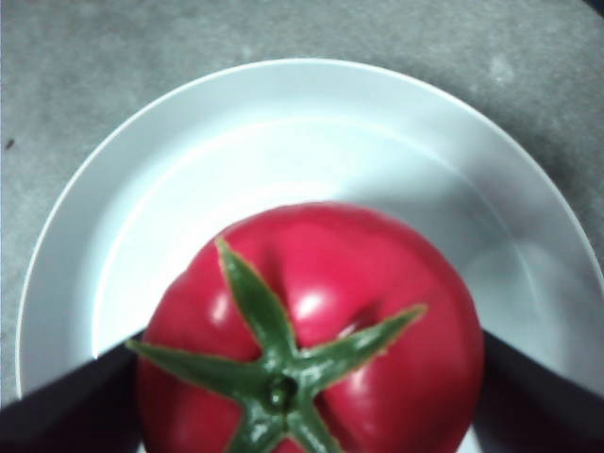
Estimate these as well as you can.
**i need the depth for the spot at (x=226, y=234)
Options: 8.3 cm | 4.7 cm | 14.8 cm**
8.3 cm

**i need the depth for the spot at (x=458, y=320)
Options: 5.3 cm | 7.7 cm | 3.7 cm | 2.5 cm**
7.7 cm

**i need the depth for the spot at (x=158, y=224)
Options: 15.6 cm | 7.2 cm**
15.6 cm

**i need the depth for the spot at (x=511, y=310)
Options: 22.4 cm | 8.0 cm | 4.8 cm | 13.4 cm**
13.4 cm

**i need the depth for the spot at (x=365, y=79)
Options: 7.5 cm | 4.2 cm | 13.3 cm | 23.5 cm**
13.3 cm

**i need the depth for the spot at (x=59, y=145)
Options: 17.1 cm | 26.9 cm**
17.1 cm

